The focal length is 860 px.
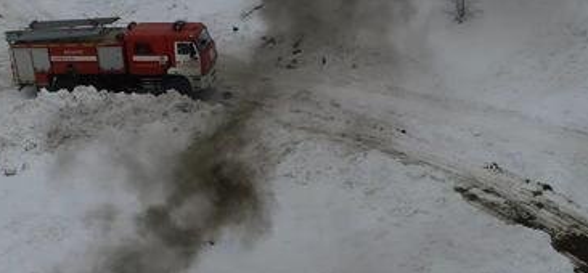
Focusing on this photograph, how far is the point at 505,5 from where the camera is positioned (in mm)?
31488

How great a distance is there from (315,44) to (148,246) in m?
13.1

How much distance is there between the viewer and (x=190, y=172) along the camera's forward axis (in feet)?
81.7

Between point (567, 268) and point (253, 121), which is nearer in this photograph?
point (567, 268)

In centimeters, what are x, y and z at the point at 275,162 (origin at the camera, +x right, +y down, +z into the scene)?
(-55, 78, 2533)

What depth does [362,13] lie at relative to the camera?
33745 mm

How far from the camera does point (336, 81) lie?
30.3 m

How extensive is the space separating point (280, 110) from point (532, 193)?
8847mm

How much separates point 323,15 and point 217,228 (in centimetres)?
1409

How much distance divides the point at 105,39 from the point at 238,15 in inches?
317

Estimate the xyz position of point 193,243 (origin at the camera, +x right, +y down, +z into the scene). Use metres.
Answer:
(-2.60, 2.76, 22.13)

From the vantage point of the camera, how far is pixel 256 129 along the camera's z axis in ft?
89.2

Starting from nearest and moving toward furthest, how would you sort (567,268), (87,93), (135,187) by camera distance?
(567,268) → (135,187) → (87,93)

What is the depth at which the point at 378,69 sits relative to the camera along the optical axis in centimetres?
3063

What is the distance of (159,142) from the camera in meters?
26.4

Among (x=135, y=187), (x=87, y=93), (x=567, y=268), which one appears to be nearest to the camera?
(x=567, y=268)

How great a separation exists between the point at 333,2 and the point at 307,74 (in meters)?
5.19

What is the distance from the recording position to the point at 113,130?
1063 inches

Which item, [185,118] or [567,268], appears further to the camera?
[185,118]

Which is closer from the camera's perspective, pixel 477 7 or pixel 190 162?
pixel 190 162

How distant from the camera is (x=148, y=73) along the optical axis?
29057 millimetres

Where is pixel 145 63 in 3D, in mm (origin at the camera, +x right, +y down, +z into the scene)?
(-5012, -2464, 28906)

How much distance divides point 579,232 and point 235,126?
36.0ft
